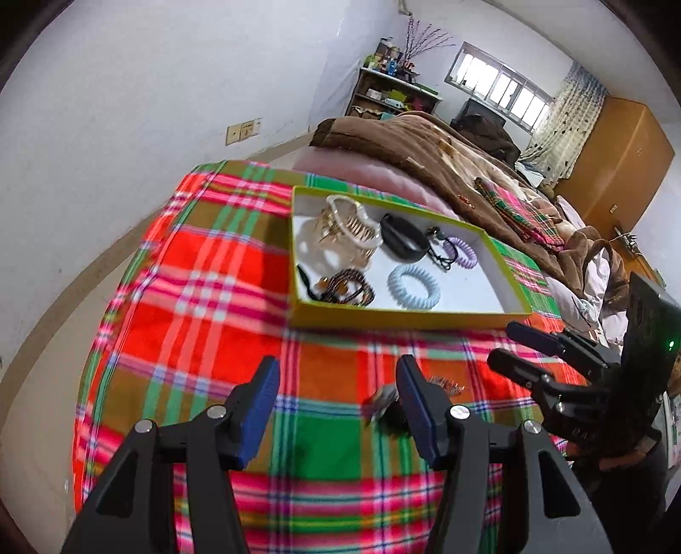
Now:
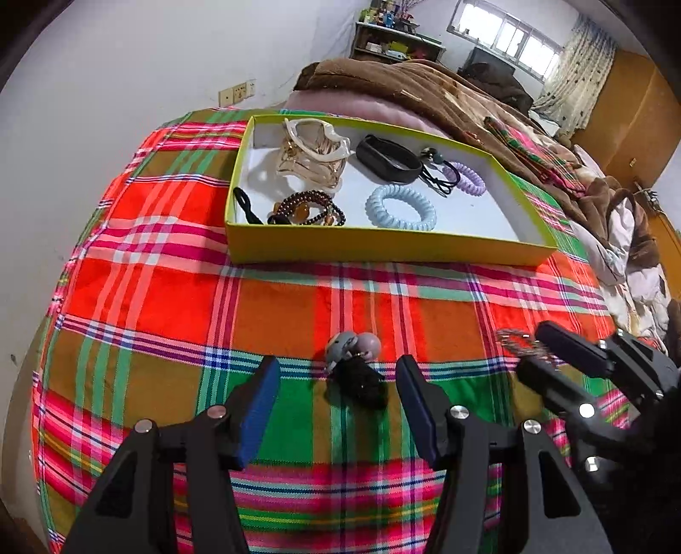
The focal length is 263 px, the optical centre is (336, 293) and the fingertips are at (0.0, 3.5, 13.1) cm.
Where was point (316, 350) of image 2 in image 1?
[361, 398]
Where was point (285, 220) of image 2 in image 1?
[335, 298]
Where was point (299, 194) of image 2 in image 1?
[341, 272]
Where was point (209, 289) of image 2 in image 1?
[275, 349]
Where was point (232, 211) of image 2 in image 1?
[296, 288]
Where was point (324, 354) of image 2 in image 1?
[372, 403]
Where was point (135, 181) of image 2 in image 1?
[182, 229]
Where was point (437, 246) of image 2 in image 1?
[441, 320]
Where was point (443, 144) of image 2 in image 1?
[445, 222]
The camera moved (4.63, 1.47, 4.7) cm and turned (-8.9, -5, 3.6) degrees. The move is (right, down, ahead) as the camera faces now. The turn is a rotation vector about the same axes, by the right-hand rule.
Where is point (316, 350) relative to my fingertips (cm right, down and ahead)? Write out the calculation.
Match in image 1: (361, 398)
Lens distortion: small
With the camera's turn undone = (361, 398) rotated by (8.9, 5, -3.6) degrees = (388, 352)
Parallax in x = 388 - 316 = 72 px
Pixels from centre = 388 - 336 = 52 px
Depth = (focal length × move right - pixels from centre × move ahead) / parallax = (263 × 4.63 - 52 × 4.7) / 72 = (1217.69 - 244.4) / 72 = 973.29 / 72 = 13.5 cm
Right of the camera = (x - centre x) × depth / focal length = (316 - 336) × 13.5 / 263 = -1.0 cm
Down from the camera = (y - centre y) × depth / focal length = (350 - 293) × 13.5 / 263 = 2.9 cm
Offset = (right, down, depth) - fingertips = (-1.0, 2.9, 13.5) - (0.0, 3.5, 13.1) = (-1.0, -0.6, 0.4) cm
Between the fingers? maybe
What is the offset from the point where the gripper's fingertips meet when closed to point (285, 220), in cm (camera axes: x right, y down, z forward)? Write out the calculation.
Match in image 1: (335, 298)
Lens distortion: small
With the camera's turn undone = (335, 298) rotated by (8.9, 5, -3.6) degrees = (357, 256)
Parallax in x = 357 - 285 = 72 px
Pixels from centre = 357 - 336 = 21 px
Depth = (focal length × move right - pixels from centre × move ahead) / parallax = (263 × 4.63 - 21 × 4.7) / 72 = (1217.69 - 98.7) / 72 = 1118.99 / 72 = 15.5 cm
Right of the camera ≈ -3.1 cm
Down from the camera ≈ -4.5 cm
Offset = (right, down, depth) - fingertips = (-3.1, -4.5, 15.5) - (0.0, 3.5, 13.1) = (-3.1, -8.0, 2.4) cm
Between the fingers? no
